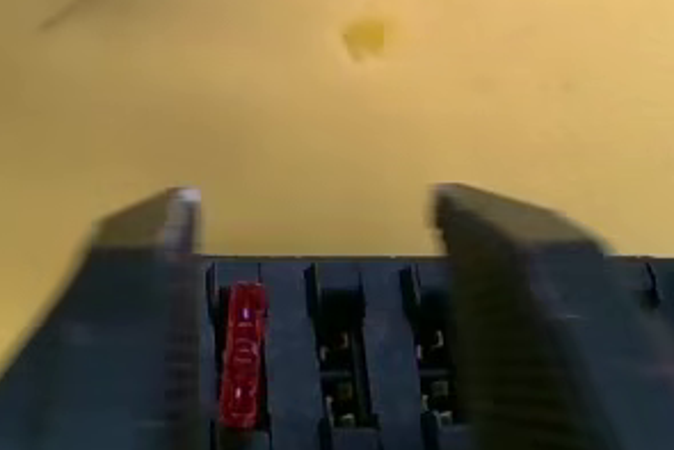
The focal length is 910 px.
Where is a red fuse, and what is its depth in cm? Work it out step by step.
Pixel: (245, 302)
Endpoints: (237, 430), (248, 284)
Size in the image = √((248 - 237)² + (430 - 284)²) = 146 px
Actual size ≈ 2.1 cm
Depth = focal length × actual size / size in the image = 910 × 2.1 / 146 = 13.1 cm
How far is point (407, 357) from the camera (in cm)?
13.0
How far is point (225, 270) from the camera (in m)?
0.136
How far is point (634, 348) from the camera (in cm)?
6.8
